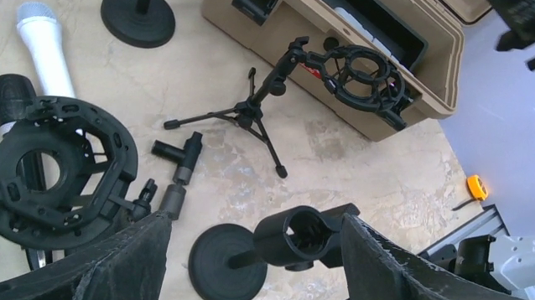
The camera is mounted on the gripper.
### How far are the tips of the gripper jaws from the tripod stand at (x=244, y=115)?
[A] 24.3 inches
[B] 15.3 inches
B

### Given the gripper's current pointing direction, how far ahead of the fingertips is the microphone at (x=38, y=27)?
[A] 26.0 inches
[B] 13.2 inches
B

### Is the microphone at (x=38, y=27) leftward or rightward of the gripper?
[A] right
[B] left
B

